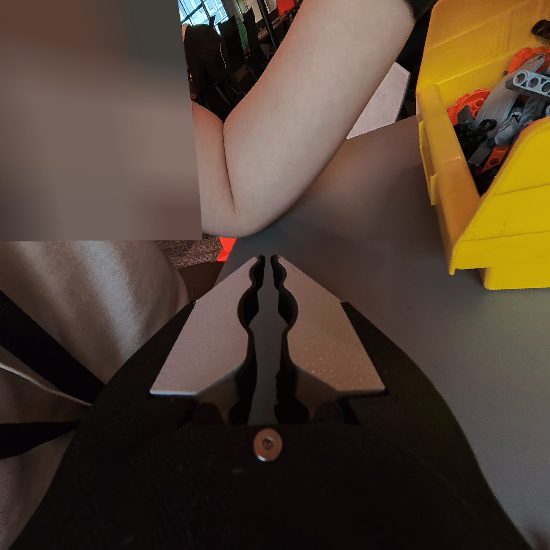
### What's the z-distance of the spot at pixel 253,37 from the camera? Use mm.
3350

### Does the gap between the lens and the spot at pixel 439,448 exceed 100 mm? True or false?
False.

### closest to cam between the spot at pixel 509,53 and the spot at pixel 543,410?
spot at pixel 543,410

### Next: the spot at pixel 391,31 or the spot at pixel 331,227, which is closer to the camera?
spot at pixel 391,31

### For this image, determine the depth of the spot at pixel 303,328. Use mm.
84

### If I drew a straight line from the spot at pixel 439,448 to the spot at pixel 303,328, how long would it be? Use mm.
45

